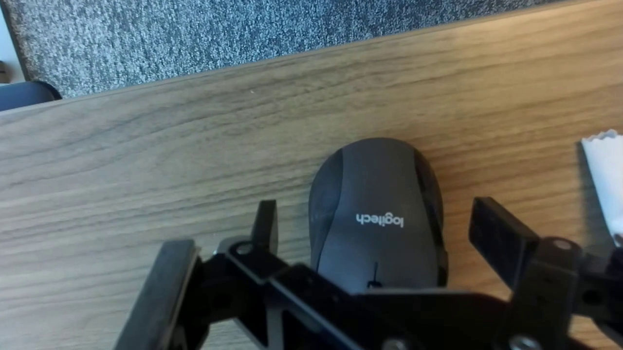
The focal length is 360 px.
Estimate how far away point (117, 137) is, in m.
0.199
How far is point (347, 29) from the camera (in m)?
0.854
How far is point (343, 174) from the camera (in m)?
0.168
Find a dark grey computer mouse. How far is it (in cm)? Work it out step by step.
Location: (375, 196)
Endpoints: (310, 219), (442, 209)
Apparent span = √((442 − 310)² + (219 − 209)²) = 132 px
Actual span ≈ 6.2 cm
Depth = focal length × actual span / apparent span = 360 × 6.2 / 132 = 16.9 cm
